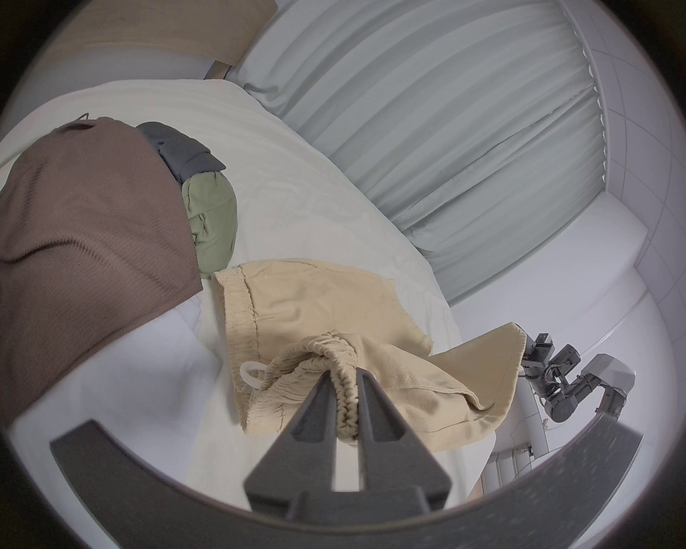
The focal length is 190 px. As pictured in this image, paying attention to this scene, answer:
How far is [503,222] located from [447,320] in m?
1.10

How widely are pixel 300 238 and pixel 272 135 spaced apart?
1.640 ft

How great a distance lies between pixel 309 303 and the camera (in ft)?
0.73

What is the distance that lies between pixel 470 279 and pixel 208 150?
2177 millimetres

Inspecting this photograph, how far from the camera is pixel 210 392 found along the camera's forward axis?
122 mm

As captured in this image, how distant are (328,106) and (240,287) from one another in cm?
109.7

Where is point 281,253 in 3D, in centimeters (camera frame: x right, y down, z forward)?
(-9.7, -3.4, 28.4)

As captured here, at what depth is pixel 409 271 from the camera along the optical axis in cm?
84.8

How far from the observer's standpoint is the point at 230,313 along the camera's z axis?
0.15 metres

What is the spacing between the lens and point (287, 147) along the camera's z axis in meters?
0.58

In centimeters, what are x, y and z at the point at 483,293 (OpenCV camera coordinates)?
(157.0, 20.2, 176.2)

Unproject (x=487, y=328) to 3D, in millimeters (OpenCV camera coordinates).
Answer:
(1523, 561, 1595)

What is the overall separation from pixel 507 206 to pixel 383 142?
1140 mm

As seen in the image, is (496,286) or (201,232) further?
(496,286)

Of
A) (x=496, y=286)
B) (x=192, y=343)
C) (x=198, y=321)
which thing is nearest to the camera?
(x=192, y=343)

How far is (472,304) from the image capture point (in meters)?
1.81

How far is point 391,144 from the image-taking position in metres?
0.93

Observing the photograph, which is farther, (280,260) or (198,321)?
(280,260)

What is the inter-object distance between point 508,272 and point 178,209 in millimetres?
2455

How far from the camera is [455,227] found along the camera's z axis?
4.324ft

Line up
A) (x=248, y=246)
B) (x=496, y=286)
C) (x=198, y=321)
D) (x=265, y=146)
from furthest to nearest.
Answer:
(x=496, y=286) → (x=265, y=146) → (x=248, y=246) → (x=198, y=321)

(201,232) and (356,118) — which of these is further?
(356,118)

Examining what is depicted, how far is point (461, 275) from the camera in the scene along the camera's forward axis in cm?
169.8
